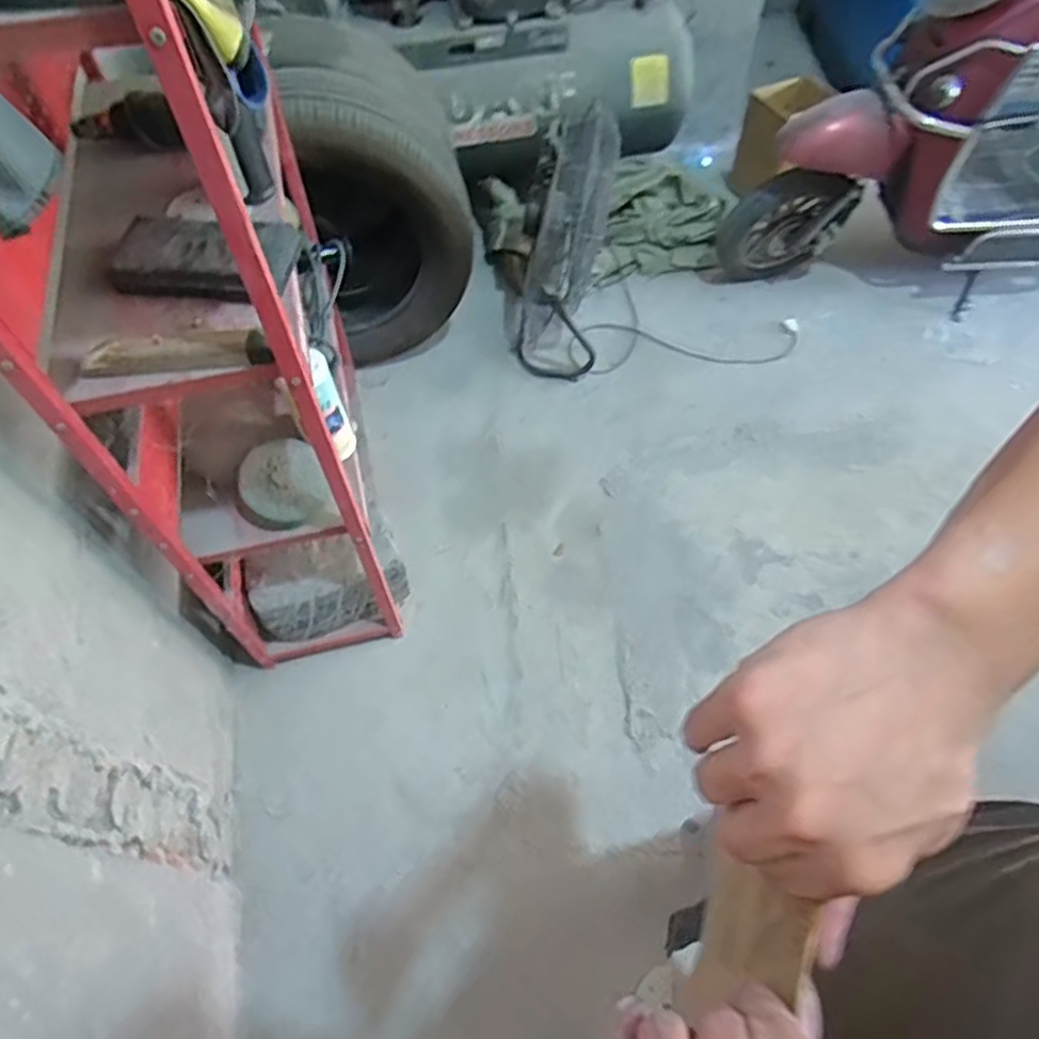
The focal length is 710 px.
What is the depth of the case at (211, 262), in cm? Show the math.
Opposite edges: (111, 256), (298, 263)
Actual span ~ 24.7 cm
Span in the image = sqrt((298 - 111)**2 + (263 - 256)**2) = 187 px
Distance = focal length * actual span / span in the image = 710 * 24.7 / 187 = 93.8 cm
